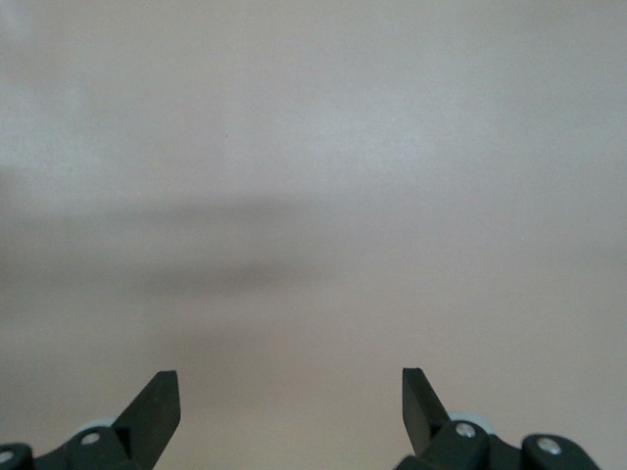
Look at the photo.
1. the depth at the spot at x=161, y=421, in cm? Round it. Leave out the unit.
13
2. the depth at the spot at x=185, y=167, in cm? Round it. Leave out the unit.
56
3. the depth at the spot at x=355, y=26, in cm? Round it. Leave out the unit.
52
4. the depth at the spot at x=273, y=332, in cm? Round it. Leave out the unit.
61
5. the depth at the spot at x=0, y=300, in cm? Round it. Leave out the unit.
60
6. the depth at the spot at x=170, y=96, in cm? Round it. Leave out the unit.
54
